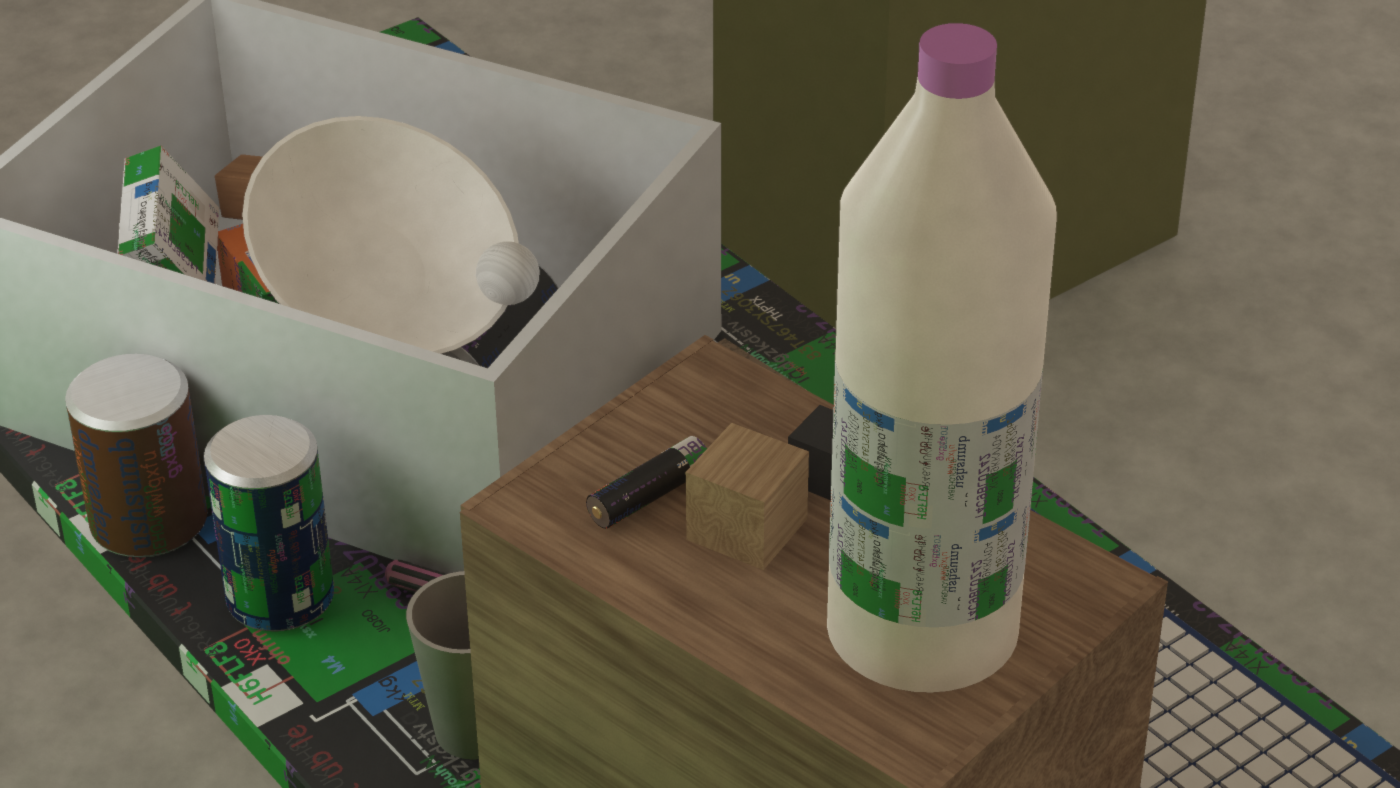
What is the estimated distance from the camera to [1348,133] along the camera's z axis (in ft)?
12.330

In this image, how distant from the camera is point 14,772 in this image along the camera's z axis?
285.5 cm

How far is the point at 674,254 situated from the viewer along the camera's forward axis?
1.809 meters

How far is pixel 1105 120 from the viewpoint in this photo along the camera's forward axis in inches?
131.85

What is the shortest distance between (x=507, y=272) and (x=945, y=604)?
1.922ft

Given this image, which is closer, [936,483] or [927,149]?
[927,149]

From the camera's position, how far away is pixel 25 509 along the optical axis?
10.412 ft

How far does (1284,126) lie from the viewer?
377.2 cm

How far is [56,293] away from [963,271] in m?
0.814

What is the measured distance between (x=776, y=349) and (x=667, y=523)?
58.0 centimetres

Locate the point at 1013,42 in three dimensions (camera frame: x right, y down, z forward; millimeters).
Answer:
(355, -397, 3164)

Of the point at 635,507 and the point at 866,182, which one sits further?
the point at 635,507

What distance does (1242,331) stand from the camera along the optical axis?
11.219 feet

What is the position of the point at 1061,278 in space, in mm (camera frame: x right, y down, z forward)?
(447, -143, 3458)

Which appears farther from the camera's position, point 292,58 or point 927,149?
point 292,58

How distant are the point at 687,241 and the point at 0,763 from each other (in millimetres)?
1348

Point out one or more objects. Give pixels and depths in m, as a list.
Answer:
- block (747,495): 1.292 m
- battery (644,483): 1.338 m

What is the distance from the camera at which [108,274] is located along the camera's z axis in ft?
5.610
